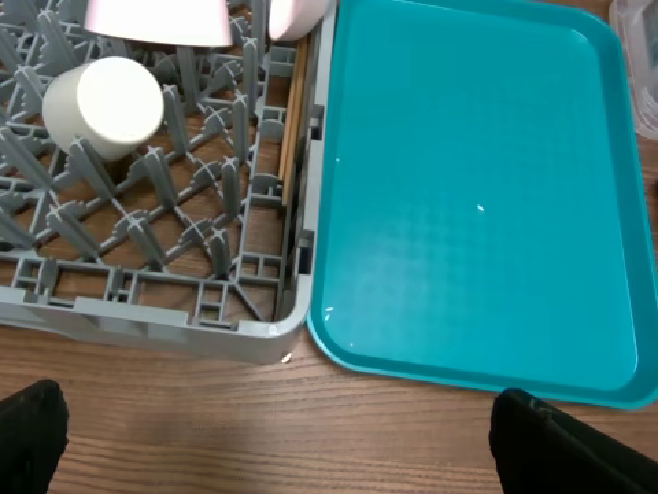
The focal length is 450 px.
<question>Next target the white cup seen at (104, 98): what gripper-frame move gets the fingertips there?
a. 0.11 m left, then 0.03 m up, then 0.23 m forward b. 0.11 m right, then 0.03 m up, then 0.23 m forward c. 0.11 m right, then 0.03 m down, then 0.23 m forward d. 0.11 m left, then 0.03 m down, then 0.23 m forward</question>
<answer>a</answer>
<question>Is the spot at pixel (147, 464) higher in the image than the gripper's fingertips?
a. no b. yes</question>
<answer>a</answer>
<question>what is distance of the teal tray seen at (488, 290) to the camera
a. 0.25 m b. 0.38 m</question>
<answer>b</answer>
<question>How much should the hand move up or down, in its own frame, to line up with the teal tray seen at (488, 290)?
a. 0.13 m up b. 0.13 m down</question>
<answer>b</answer>
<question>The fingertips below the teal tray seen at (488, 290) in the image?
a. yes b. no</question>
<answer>a</answer>
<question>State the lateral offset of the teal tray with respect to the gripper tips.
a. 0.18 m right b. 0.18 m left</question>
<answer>a</answer>
